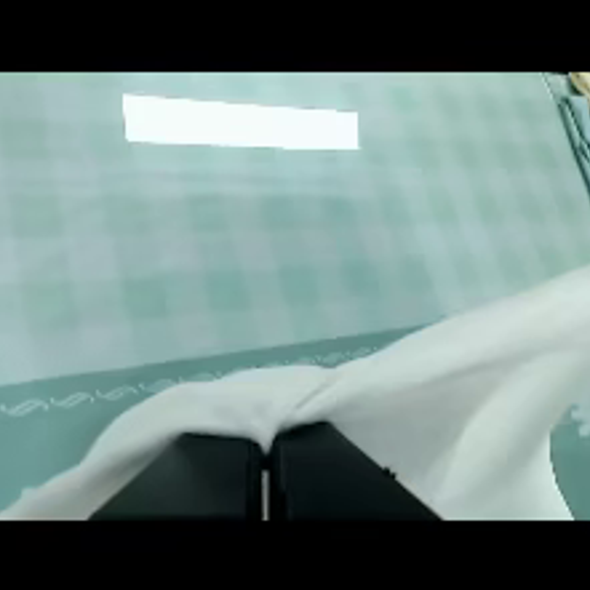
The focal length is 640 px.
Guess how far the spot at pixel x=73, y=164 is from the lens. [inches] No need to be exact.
22
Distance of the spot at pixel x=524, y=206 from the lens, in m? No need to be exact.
0.85
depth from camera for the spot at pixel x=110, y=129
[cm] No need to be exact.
59
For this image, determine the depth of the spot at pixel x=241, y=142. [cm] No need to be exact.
66
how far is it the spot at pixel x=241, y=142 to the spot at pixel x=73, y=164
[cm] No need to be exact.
18
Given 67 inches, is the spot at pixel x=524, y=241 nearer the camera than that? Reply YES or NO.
YES
